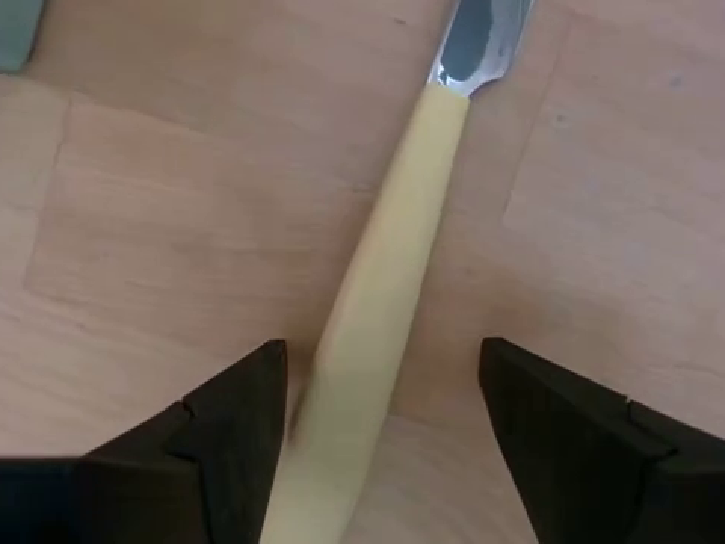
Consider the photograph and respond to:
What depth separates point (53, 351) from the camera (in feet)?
0.37

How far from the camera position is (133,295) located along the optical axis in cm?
11.0

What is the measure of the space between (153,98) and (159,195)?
0.070ft

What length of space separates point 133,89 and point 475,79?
7.4cm

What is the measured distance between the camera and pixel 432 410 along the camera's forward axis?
0.11 metres

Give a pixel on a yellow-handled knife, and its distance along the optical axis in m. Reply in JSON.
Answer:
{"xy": [373, 333], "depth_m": 0.102}

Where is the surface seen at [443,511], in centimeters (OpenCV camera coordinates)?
(1.9, 5.5, 11.3)

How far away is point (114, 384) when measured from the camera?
112 millimetres

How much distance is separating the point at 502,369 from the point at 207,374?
0.07 metres

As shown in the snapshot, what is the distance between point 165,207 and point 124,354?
36 mm

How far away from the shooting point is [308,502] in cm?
10.4

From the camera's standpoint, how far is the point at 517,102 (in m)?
0.10

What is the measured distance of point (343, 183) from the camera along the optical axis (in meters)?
0.11

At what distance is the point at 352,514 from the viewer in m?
0.11

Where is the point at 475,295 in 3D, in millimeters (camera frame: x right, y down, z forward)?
(24, 5, 108)
